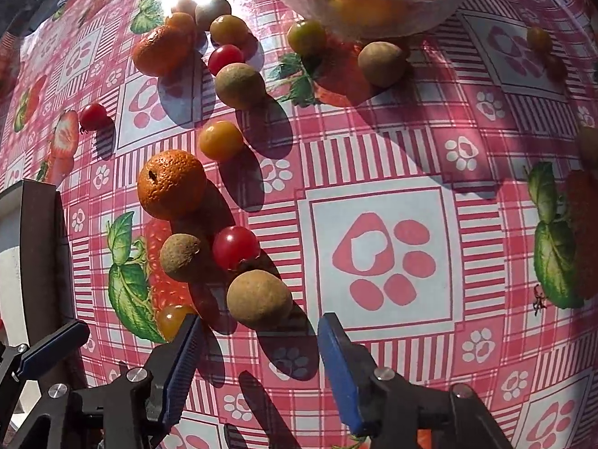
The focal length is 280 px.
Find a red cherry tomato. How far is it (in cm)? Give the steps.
Pixel: (235, 247)
Opposite edges: (216, 262), (253, 233)
Size in pixels = sqrt((253 - 216)**2 + (262 - 233)**2) = 47 px
Real size ~ 2.1 cm
Distance from the camera = focal length * real size / size in pixels = 280 * 2.1 / 47 = 12.5 cm
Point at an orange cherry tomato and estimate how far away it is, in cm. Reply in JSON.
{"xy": [221, 140], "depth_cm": 12.7}
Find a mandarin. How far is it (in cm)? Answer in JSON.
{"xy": [172, 184], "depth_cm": 12.2}
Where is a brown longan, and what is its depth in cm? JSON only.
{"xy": [260, 299], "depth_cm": 11.2}
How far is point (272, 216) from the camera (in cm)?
13.5
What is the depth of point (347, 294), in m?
0.12
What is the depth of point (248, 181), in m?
0.14
